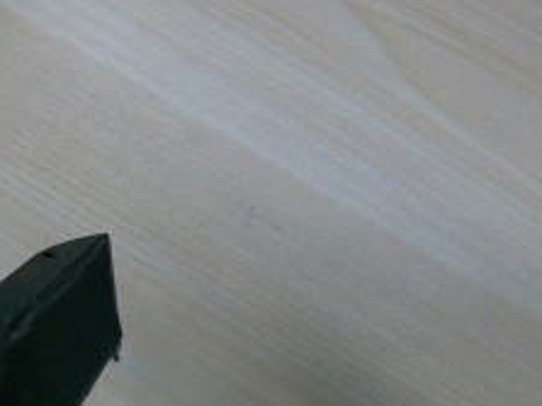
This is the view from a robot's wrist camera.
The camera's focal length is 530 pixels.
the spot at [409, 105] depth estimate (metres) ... 0.18
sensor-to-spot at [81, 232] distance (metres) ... 0.16
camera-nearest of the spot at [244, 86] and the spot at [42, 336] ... spot at [42, 336]
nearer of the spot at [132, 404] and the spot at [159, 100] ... spot at [132, 404]
